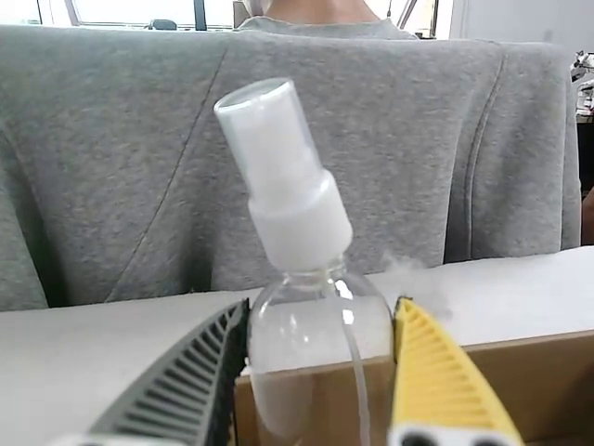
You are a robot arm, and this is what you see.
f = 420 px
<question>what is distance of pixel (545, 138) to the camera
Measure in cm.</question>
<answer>35.0</answer>
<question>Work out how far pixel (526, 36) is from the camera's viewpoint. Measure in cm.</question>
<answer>256.4</answer>
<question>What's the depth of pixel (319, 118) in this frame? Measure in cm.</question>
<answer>30.0</answer>
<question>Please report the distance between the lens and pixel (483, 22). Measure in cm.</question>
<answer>253.7</answer>
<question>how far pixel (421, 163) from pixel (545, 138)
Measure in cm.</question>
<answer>11.3</answer>
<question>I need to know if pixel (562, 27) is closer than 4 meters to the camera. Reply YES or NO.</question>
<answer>YES</answer>
